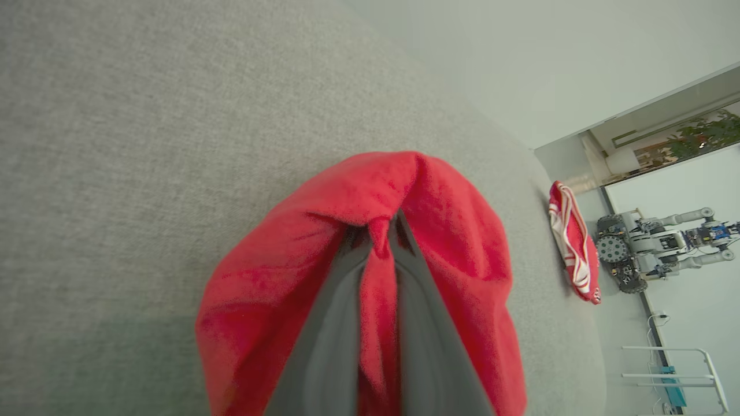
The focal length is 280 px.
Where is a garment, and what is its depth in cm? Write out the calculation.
Location: (574, 240)
Edges: (553, 183), (597, 303)
Apparent span = sqrt((597 - 553)**2 + (303 - 183)**2) = 128 px
True span ~ 18.6 cm
Depth = focal length * true span / apparent span = 280 * 18.6 / 128 = 40.7 cm
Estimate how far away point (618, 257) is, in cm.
213.2
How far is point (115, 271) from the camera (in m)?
0.095
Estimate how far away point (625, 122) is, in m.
3.333
